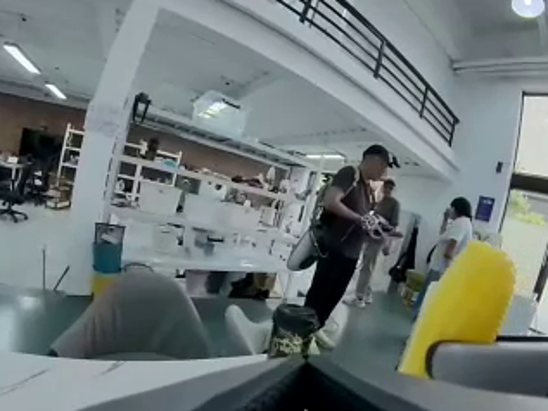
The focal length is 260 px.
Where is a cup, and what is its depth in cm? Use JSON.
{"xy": [291, 330], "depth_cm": 43.4}
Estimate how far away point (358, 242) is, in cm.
188.0
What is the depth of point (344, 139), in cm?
422.0
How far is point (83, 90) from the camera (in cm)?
425.2
